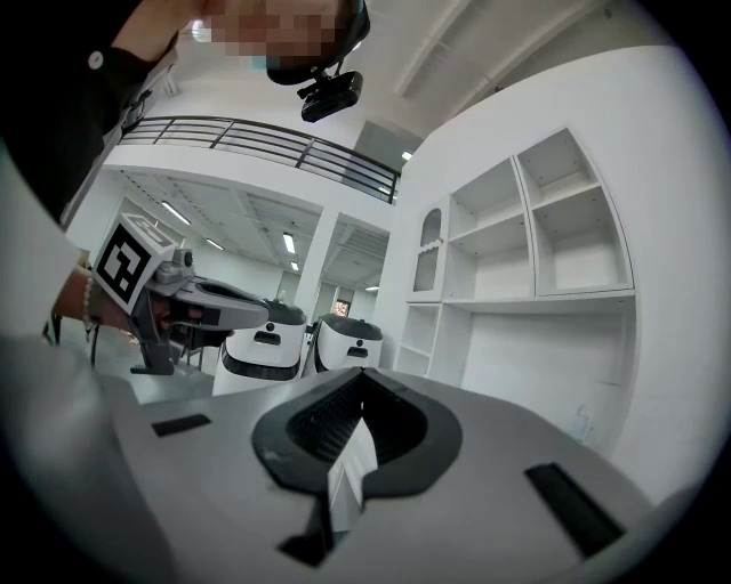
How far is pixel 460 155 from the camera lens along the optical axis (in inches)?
46.56

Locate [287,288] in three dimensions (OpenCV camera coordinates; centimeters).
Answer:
(-277.4, -1.0, 593.8)

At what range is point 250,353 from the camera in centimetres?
92.5

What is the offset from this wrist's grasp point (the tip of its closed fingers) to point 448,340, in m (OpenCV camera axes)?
(0.413, 0.199, 0.657)

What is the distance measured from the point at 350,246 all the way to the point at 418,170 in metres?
2.15

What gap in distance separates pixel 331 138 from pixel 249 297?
3.61 meters

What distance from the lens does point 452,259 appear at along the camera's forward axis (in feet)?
2.67

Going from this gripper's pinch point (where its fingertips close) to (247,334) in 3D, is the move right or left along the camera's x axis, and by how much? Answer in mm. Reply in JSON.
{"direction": "left", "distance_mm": 712}

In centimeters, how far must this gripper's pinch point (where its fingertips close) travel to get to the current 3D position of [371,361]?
133.3

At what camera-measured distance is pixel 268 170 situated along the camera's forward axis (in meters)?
1.84

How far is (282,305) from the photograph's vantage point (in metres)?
1.12

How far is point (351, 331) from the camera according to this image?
1.29 m

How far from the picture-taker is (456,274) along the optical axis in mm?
813

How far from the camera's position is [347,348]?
125.6 cm

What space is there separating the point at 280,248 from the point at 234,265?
239.0 centimetres

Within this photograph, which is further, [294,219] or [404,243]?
[294,219]

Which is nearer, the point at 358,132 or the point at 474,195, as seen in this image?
the point at 474,195

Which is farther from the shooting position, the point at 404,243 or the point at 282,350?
the point at 404,243

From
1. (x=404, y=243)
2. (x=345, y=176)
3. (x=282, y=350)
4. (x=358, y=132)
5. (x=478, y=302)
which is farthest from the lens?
(x=358, y=132)

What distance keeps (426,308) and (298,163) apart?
2.64 meters

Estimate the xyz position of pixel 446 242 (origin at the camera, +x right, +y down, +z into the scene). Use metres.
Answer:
(0.420, -0.235, 0.818)

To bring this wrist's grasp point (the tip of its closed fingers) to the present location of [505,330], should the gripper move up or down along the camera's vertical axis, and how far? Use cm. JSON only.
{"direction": "down", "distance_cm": 14.1}

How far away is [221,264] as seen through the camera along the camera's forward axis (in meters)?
5.05

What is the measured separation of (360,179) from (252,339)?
2.67 metres

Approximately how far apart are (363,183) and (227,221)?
11.297 ft

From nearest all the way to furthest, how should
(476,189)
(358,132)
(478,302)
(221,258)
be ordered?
(478,302) < (476,189) < (358,132) < (221,258)

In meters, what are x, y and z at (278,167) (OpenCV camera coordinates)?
(-1.145, -1.621, 1.885)
